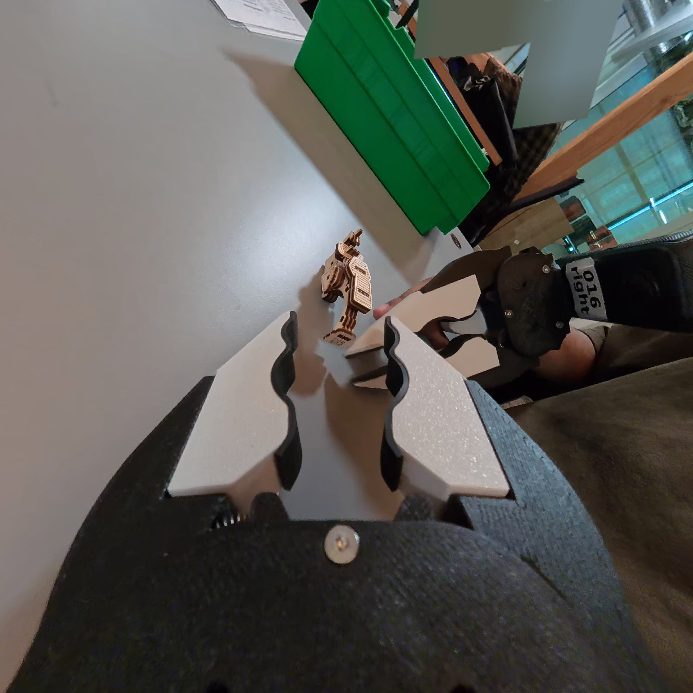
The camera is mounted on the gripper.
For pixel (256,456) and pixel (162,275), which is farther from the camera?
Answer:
pixel (162,275)
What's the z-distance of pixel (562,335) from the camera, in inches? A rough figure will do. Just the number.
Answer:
8
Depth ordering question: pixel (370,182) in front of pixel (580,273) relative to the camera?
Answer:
no
